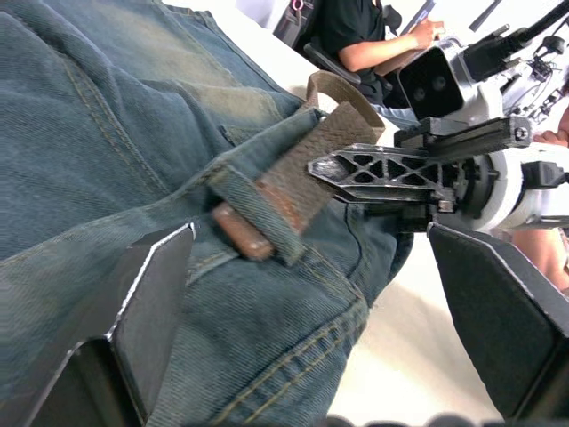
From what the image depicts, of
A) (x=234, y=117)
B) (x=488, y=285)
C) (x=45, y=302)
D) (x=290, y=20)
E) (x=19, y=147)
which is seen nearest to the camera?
(x=488, y=285)

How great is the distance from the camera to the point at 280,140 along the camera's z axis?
19.6 cm

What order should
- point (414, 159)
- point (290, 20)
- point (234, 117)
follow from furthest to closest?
point (290, 20) > point (234, 117) > point (414, 159)

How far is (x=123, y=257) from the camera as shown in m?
0.074

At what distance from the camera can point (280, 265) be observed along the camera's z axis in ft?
0.509

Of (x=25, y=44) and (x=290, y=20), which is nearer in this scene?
(x=25, y=44)

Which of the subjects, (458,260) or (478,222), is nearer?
(458,260)

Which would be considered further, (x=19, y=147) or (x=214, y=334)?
(x=19, y=147)

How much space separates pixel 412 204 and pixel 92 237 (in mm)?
160

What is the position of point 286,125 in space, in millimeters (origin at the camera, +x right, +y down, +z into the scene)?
(1, -52, 208)

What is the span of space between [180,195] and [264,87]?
0.801 ft

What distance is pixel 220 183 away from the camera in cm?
15.5

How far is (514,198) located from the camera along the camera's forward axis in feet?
0.631

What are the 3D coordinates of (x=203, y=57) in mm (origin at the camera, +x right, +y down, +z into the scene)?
(-77, -147, 329)

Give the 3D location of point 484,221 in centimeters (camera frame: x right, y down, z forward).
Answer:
(11.3, 0.4, 19.8)

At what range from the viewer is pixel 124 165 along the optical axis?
0.559ft

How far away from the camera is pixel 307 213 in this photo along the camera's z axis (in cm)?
16.4

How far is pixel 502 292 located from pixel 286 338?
8.0 cm

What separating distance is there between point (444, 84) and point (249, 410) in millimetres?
193

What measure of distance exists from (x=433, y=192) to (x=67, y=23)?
0.243 m

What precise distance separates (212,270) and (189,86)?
17.7 cm

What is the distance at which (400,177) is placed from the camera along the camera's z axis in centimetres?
17.8

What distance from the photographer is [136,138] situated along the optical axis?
187 mm
